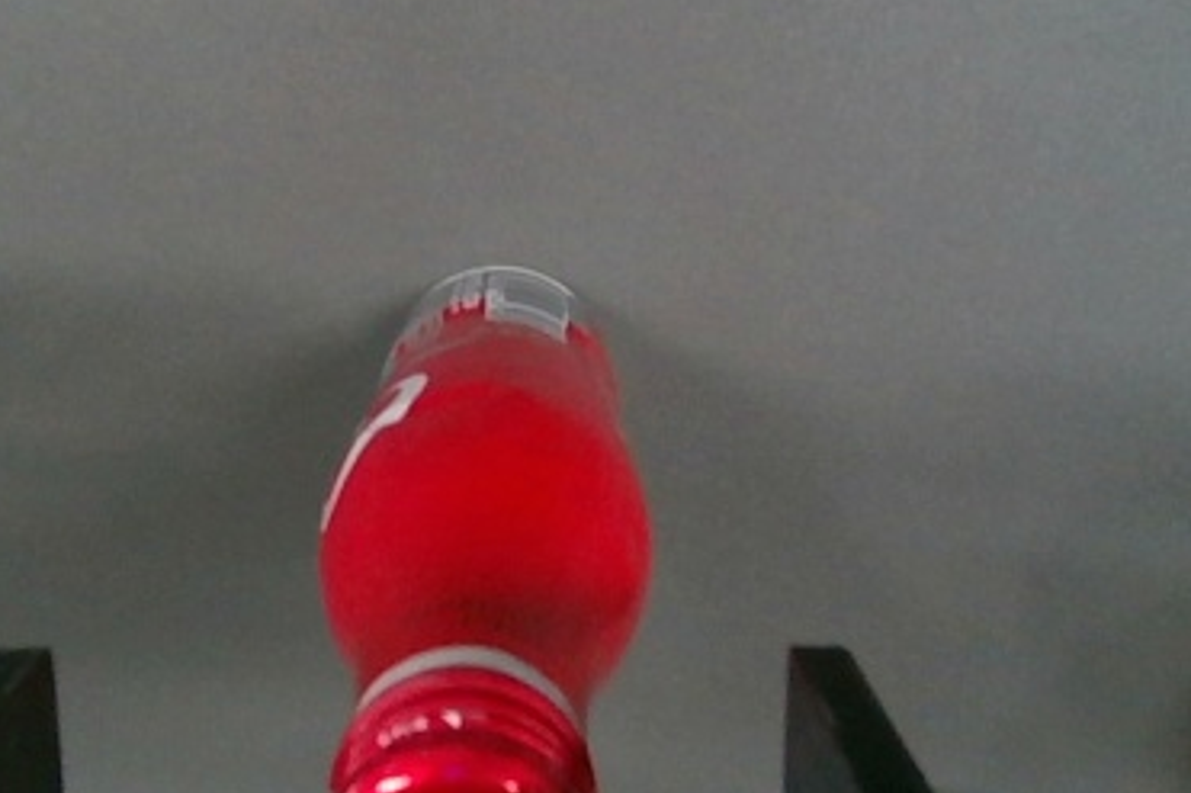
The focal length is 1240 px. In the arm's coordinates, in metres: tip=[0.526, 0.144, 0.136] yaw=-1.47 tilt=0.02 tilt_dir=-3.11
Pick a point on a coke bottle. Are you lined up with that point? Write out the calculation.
Coke bottle: pixel (479, 566)
Spot straight below the gripper: (408, 670)
Offset right in the image ≈ 0.009 m
Offset up in the image ≈ 0.013 m
Image right, in the arm's axes = (cos(yaw), sin(yaw)) = (cos(-1.47), sin(-1.47)) = (0.101, -0.995)
Image up, in the arm's axes = (-sin(yaw), cos(yaw)) = (0.995, 0.101)
Move = offset right × image right + offset up × image up = 0.009 × (0.101, -0.995) + 0.013 × (0.995, 0.101) = (0.014, -0.008) m
New position = tip + move = (0.526, 0.144) + (0.014, -0.008) = (0.540, 0.136) m
Length of the move = √(0.014² + (-0.008)²) = 0.016 m
Lined up (within 0.02 m)? 0.016 < 0.02, so yes
